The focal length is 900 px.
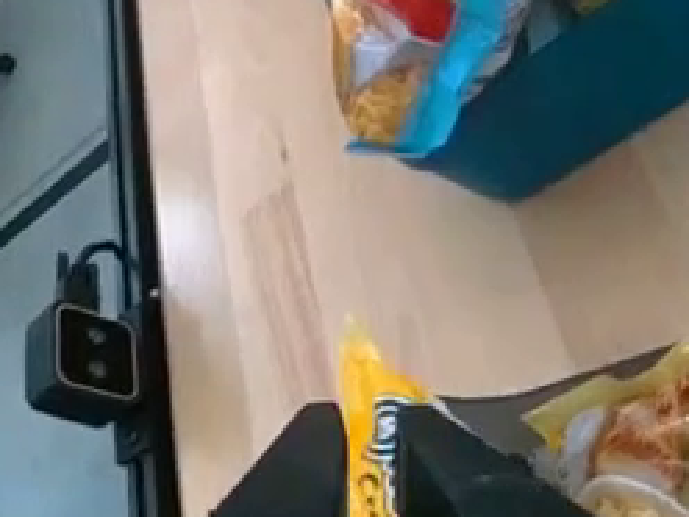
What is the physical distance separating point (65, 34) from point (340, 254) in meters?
2.512

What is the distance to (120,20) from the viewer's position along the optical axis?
0.588 m

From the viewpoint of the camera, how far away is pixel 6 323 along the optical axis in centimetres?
226.6

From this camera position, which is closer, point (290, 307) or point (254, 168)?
point (290, 307)

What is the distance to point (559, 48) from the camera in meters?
0.272

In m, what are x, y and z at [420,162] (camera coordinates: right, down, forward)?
(0.025, -0.032, 0.308)

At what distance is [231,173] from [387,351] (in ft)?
0.495

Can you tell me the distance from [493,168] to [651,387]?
0.126 m

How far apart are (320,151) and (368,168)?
34 millimetres

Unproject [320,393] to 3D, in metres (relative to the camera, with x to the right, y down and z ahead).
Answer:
(-0.010, 0.055, 0.364)

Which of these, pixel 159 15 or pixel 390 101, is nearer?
pixel 390 101

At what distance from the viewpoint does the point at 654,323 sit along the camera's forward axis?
0.287 metres

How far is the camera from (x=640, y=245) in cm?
30.0

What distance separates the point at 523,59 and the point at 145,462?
25.2 cm

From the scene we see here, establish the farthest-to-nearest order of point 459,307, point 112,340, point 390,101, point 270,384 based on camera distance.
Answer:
1. point 112,340
2. point 270,384
3. point 459,307
4. point 390,101

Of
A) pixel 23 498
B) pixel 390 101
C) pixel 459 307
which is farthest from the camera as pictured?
pixel 23 498

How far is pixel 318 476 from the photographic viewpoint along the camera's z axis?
0.082 meters

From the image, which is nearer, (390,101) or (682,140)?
(390,101)

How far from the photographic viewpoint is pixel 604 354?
11.54 inches

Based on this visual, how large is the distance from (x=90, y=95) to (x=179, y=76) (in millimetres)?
2004

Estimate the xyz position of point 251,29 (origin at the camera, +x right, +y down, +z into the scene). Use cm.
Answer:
(-5.1, -12.4, 49.2)

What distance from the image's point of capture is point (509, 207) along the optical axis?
1.114 feet

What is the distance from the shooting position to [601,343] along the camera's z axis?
0.295 m
